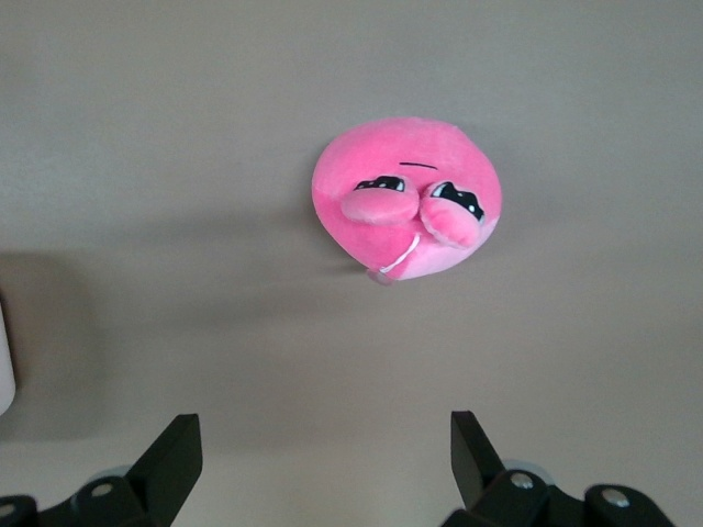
Distance from the claw tips to the plush is estimated at 8 in.
